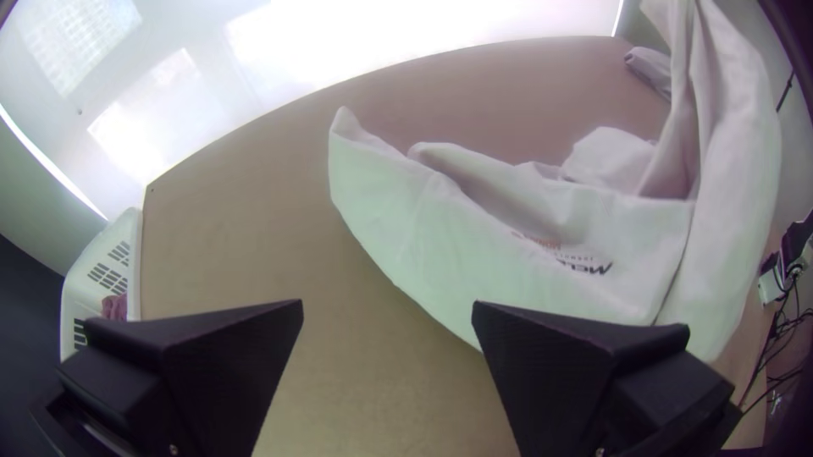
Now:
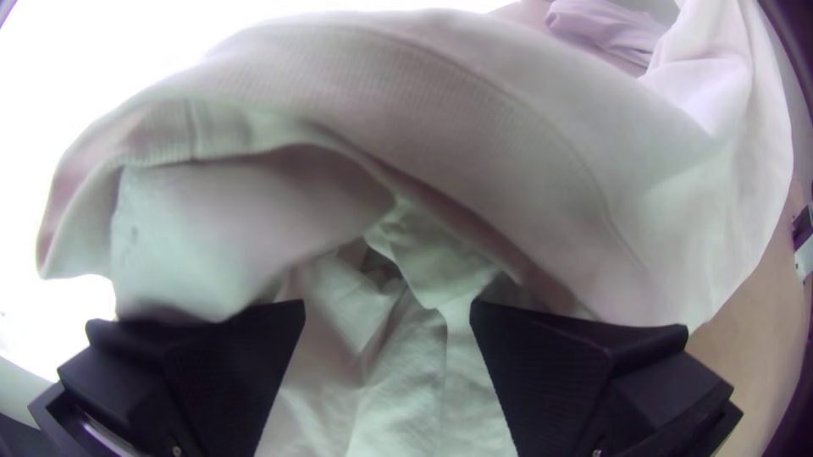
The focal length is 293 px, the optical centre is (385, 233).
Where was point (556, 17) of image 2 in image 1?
[632, 57]
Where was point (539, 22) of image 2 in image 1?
[622, 58]
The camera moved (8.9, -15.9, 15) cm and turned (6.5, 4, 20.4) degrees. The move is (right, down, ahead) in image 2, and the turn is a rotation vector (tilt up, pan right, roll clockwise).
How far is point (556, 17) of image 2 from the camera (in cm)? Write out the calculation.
Match in image 1: (632, 57)
Lens distortion: too large to triangulate
Estimated depth ≈ 28.3 cm
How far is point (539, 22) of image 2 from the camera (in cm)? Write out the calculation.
Match in image 1: (622, 58)
Lens distortion: too large to triangulate
Estimated depth ≈ 34.7 cm
